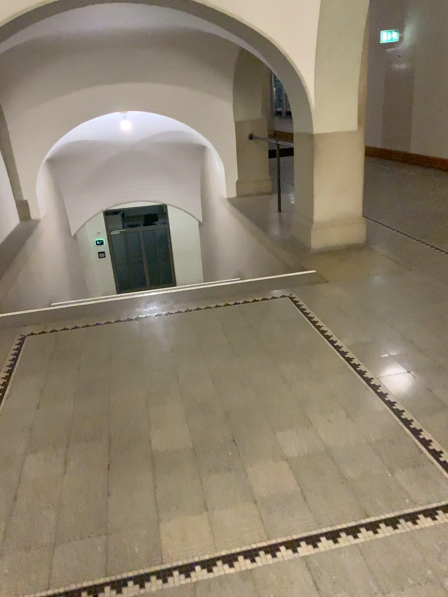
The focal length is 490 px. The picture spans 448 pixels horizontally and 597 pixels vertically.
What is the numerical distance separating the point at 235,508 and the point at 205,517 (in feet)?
0.42

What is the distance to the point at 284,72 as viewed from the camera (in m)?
4.62

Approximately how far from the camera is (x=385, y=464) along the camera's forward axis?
7.09 ft

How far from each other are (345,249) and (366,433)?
9.53 ft

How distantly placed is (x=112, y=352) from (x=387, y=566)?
2.18 m

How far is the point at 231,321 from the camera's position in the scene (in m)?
3.65

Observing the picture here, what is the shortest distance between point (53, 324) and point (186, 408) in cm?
166

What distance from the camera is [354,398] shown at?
2.62 m

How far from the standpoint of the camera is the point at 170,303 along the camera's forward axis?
400cm

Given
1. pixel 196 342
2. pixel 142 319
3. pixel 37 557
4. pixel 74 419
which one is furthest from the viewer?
pixel 142 319

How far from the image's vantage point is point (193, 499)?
6.72ft

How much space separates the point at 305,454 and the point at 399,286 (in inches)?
85.7

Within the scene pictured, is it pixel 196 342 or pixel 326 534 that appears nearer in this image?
pixel 326 534

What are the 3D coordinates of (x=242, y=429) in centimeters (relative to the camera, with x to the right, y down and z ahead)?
(10, 68, 246)

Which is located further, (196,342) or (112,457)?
(196,342)

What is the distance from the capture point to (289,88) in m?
4.73

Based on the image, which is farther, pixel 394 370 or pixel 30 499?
pixel 394 370

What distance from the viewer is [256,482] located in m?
2.11

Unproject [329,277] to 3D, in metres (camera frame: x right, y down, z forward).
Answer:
(0.92, -0.13, 4.30)

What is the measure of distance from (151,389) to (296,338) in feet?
3.43

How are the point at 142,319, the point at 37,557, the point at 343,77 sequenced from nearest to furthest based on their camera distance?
the point at 37,557
the point at 142,319
the point at 343,77

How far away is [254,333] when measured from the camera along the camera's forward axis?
3449 millimetres

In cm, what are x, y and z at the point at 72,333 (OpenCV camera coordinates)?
(-112, 31, 369)
